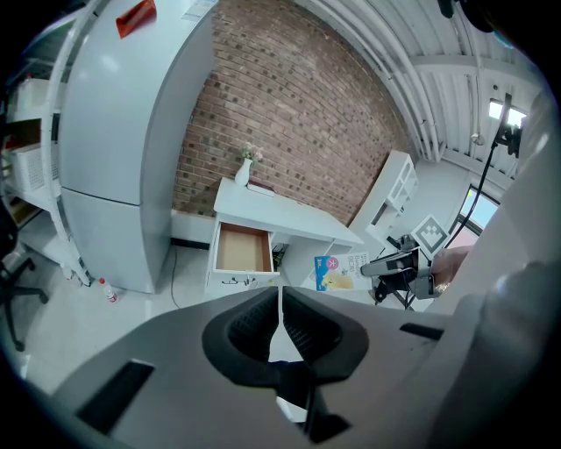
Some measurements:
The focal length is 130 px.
- point-to-point distance the spot at x=273, y=171–the box near x=333, y=272: 1.12 meters.
- point-to-point distance the drawer near x=244, y=247–the spot at x=277, y=109: 1.15 meters.
- point-to-point distance the spot at x=348, y=284–the spot at x=271, y=284: 1.18 meters.
- point-to-point distance the spot at x=280, y=167–the spot at x=389, y=118: 1.93 meters.
- the drawer near x=244, y=247 camera range: 0.79 meters.
- the spot at x=389, y=118/the box near x=333, y=272 farther from lens: The spot at x=389, y=118.
- distance camera to the spot at x=273, y=171: 1.22 meters.
